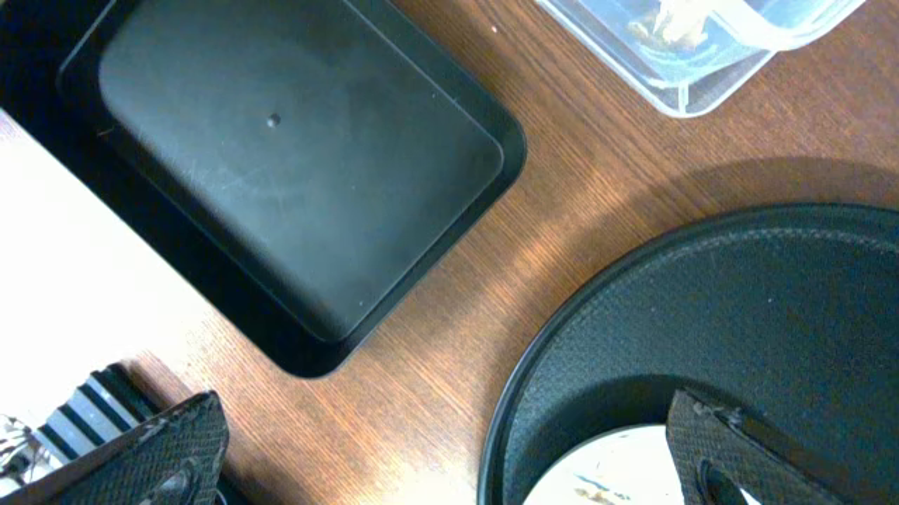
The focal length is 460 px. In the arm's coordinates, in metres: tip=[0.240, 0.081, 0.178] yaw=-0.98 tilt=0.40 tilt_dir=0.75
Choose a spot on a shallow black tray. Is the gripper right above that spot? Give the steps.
Shallow black tray: at (323, 146)
Spot straight below the gripper: (468, 287)
Gap right in the picture ≈ -0.090 m
Gap up in the picture ≈ 0.086 m
Picture right, in the arm's axes = (cos(yaw), sin(yaw)) = (cos(-0.98), sin(-0.98)) = (0.557, -0.830)
Picture up, in the arm's axes = (-sin(yaw), cos(yaw)) = (0.830, 0.557)
Move = gap right · picture right + gap up · picture up = -0.090 · (0.557, -0.830) + 0.086 · (0.830, 0.557) = (0.021, 0.123) m
New position = tip + move = (0.240, 0.081) + (0.021, 0.123) = (0.261, 0.204) m
Distance to move = √(0.021² + 0.123²) = 0.125 m
Lined up (within 0.02 m)? 0.125 ≥ 0.02, so no
